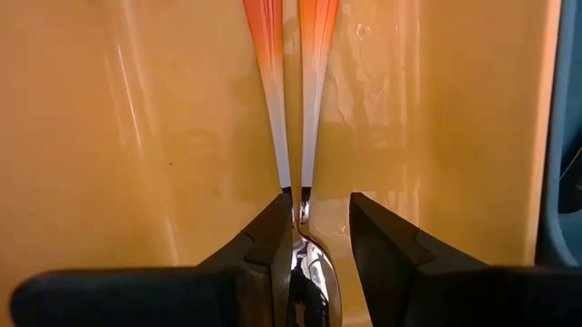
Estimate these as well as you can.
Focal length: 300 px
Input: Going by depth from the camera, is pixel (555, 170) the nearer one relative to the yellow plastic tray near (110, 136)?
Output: Yes
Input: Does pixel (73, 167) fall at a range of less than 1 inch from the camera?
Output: No
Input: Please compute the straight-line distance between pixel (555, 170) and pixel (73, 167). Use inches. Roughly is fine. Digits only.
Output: 5
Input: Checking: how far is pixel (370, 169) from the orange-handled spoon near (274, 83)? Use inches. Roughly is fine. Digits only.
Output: 2
